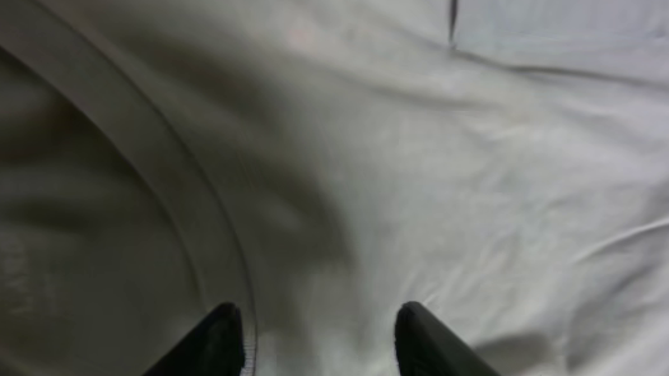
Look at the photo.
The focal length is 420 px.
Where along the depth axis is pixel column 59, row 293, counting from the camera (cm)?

10.4 cm from the camera.

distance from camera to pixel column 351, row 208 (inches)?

5.1 in or so.

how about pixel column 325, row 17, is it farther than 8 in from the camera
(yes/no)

No

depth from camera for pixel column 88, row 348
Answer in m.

Estimated at 0.106 m.

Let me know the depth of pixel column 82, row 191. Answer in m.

About 0.107 m from the camera.

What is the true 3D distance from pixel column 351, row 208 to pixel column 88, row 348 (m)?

It comes to 0.081 m.

